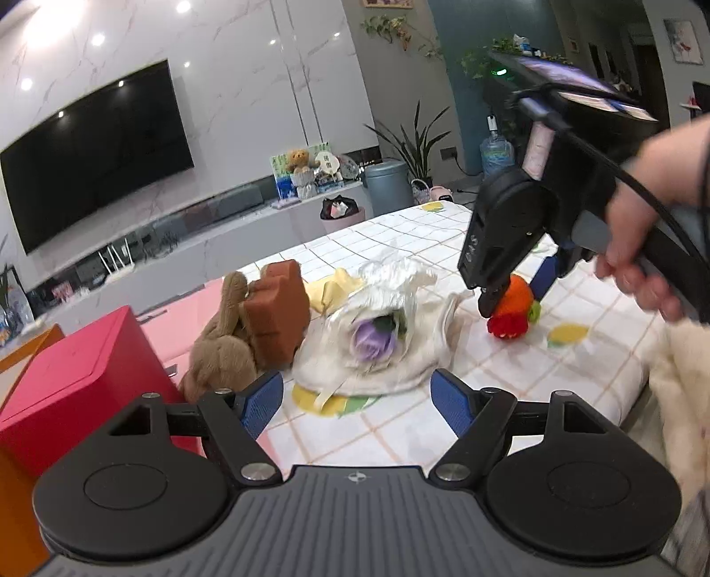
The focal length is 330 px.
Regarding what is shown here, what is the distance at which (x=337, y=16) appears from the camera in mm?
1600

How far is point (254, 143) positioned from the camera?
1719mm

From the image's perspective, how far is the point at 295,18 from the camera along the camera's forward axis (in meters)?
1.51

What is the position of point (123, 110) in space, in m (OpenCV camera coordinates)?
(-1.236, -0.988, 1.226)

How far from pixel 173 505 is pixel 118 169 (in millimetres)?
1925

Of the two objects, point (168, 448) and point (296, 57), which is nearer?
point (168, 448)

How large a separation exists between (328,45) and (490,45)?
4.982 ft

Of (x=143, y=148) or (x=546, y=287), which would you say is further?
(x=143, y=148)

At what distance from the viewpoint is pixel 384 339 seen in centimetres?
25.4

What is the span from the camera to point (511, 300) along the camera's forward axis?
0.24 meters

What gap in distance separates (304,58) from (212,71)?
1.869 ft

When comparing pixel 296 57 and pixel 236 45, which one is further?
pixel 296 57

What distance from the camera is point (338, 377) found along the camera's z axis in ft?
0.89

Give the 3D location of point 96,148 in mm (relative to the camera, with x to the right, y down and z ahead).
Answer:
(-1385, -789, 1230)

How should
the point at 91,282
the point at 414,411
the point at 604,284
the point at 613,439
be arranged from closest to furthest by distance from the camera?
1. the point at 613,439
2. the point at 414,411
3. the point at 604,284
4. the point at 91,282

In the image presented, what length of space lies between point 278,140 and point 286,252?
147.1 cm

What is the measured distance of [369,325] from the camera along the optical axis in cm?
25.6

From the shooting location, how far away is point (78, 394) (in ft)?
0.43

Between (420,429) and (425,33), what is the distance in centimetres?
269.9

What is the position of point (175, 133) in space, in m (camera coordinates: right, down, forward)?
(-0.959, -0.865, 1.416)

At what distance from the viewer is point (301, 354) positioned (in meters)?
0.30

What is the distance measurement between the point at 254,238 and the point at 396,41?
172.1cm

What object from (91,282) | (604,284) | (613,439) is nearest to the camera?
(613,439)
